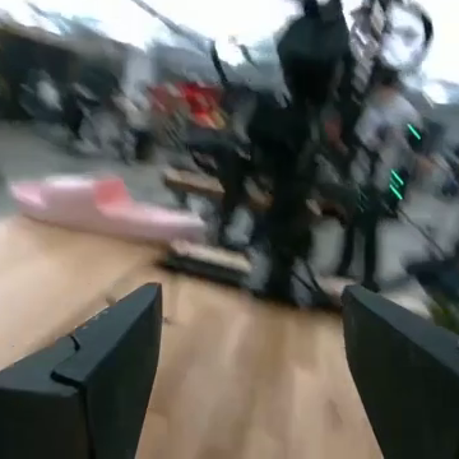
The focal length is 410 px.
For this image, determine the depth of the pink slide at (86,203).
It's roughly 50.0 cm from the lens.
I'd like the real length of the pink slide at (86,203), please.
Roughly 24.4 cm at its longest.
